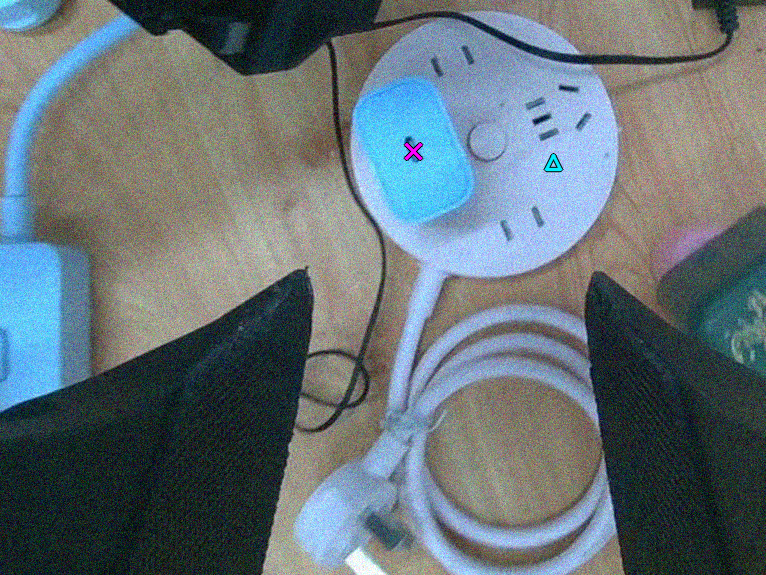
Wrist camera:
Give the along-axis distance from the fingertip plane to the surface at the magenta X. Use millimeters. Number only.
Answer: 59
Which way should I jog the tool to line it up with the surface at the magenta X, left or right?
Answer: left
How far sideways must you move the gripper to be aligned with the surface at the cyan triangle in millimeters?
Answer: 35 to the right
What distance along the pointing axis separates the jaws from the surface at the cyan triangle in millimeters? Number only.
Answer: 92
